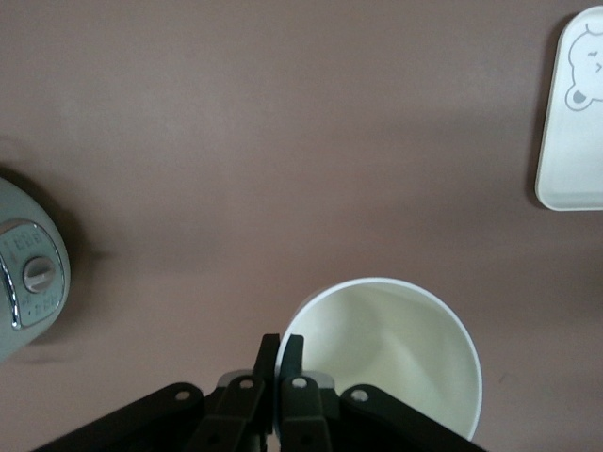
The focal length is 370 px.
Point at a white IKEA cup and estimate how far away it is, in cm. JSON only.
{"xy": [383, 333], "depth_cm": 19.7}
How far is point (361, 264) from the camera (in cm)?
48.4
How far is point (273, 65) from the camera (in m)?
0.416
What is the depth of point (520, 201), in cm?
45.5
